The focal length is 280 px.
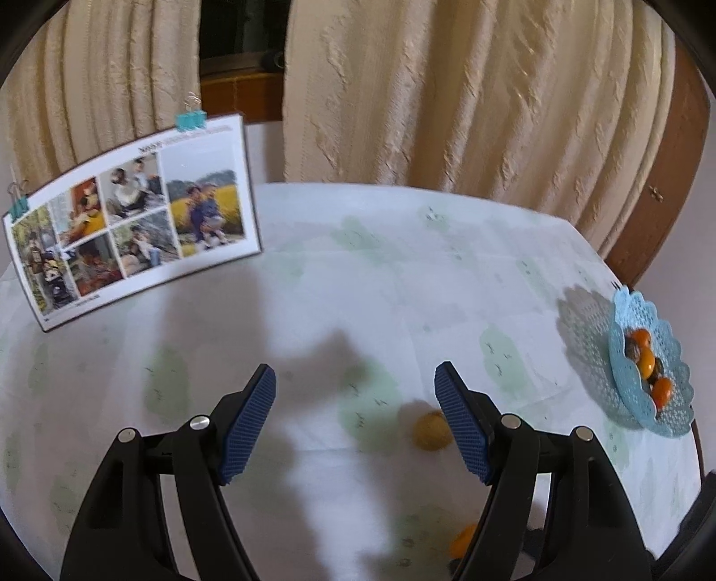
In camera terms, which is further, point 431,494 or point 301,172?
point 301,172

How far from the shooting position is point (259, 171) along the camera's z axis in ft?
1.88

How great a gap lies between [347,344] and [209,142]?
21.2 centimetres

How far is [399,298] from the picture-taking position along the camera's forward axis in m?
0.24

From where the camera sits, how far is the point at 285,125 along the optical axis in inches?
15.86

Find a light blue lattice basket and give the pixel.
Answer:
(645, 322)

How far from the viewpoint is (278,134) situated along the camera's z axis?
51.7 cm

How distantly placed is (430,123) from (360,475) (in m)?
0.62

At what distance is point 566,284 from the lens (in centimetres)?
29.7

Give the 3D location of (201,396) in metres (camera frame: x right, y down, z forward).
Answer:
(-0.107, 0.071, 0.161)

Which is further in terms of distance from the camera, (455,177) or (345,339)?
(455,177)

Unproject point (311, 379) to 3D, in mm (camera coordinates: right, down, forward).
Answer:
(-30, 59, 184)

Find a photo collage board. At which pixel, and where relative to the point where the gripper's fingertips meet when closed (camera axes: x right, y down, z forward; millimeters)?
(130, 224), offset (-203, -99, 51)

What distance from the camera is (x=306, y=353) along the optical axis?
19.7cm

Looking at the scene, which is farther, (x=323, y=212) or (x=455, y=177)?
(x=455, y=177)

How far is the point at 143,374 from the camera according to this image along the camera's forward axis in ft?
0.53

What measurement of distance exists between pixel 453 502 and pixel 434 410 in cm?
6.6

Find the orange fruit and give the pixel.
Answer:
[463,539]

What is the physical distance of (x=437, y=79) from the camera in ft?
1.39

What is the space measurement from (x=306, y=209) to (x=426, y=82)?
0.43 meters
